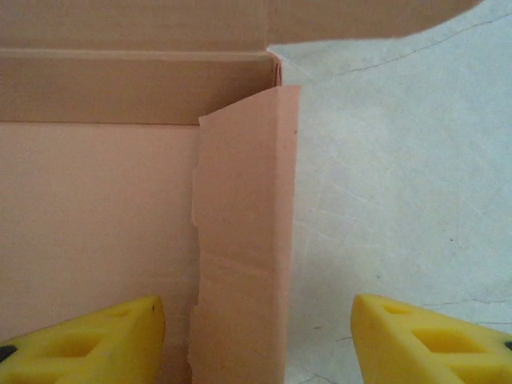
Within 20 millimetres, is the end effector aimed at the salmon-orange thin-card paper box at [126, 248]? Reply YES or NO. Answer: NO
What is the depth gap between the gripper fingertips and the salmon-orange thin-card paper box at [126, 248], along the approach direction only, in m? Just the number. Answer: 0.025
